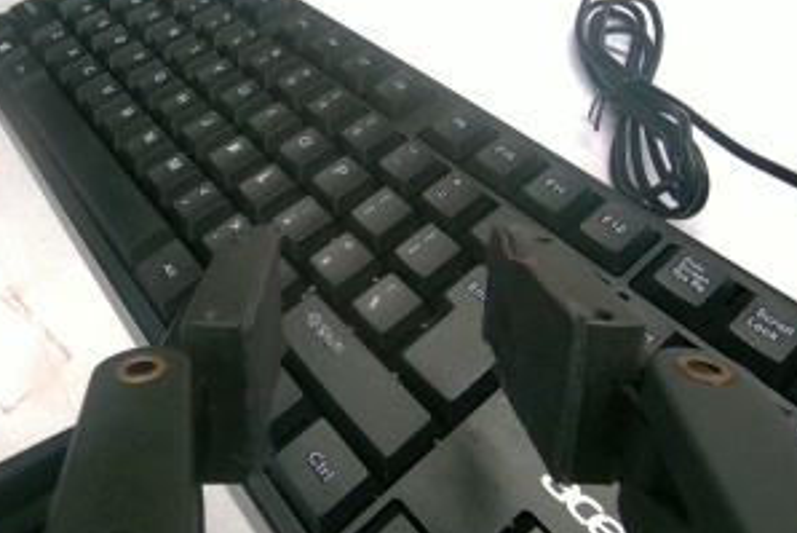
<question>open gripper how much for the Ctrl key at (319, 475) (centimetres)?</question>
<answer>About 1.7cm, judging by the image.</answer>
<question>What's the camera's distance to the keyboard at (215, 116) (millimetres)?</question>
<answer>Looks like 204mm.</answer>
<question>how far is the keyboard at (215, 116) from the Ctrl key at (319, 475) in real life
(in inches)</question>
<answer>approx 5.0in</answer>
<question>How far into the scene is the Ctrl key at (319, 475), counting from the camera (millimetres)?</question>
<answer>127mm from the camera.</answer>
